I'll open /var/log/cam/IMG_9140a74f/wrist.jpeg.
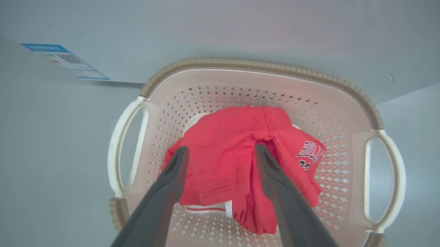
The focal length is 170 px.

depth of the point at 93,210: 0.27 metres.
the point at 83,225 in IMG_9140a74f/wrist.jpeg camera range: 0.26 metres.
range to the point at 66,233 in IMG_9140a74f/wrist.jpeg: 0.26 metres.
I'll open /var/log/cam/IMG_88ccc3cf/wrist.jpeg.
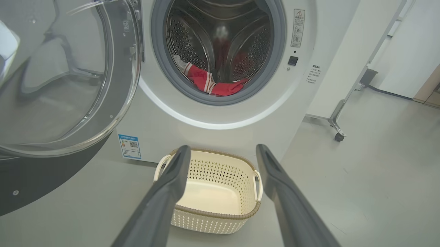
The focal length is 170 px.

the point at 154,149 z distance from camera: 0.60 metres.
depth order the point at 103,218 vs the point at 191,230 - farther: The point at 191,230.
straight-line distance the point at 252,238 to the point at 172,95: 0.52 metres.
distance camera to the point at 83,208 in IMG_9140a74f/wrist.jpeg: 0.26 metres.
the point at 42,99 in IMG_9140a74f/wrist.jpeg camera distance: 0.27 metres.
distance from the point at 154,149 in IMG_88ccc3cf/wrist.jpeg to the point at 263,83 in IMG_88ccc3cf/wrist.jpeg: 0.43 metres.
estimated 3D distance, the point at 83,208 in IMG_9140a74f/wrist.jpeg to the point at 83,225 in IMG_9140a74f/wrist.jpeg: 0.03 metres.
